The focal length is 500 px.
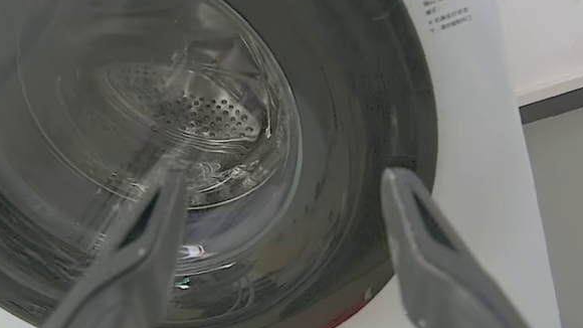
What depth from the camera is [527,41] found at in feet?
3.222

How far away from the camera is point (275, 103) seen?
0.407 m

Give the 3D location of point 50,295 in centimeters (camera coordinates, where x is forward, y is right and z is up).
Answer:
(50.2, -24.6, -13.4)

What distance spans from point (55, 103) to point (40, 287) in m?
0.192

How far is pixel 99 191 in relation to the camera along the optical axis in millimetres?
506

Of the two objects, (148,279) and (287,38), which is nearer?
(148,279)

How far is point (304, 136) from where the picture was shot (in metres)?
0.389

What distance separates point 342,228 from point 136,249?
1.069 ft

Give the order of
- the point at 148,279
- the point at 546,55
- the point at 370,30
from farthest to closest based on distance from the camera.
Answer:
the point at 546,55 → the point at 370,30 → the point at 148,279

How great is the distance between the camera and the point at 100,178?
0.502m

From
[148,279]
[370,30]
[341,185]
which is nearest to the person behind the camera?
[148,279]

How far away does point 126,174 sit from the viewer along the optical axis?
0.498m

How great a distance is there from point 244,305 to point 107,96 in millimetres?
234

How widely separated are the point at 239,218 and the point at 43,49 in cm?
22.7

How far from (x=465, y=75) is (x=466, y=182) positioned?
9.6 centimetres

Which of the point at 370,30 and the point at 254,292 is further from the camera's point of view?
the point at 254,292

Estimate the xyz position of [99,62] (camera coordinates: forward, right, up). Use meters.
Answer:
(0.429, -0.168, 0.088)

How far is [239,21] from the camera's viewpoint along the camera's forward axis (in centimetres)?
35.7

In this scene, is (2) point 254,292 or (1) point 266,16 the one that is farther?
(2) point 254,292

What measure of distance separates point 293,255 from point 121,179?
7.68 inches

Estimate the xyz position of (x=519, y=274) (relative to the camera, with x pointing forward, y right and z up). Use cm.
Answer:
(47.3, 21.3, -10.3)

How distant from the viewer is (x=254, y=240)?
459 millimetres

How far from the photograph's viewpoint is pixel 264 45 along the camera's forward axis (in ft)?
1.169
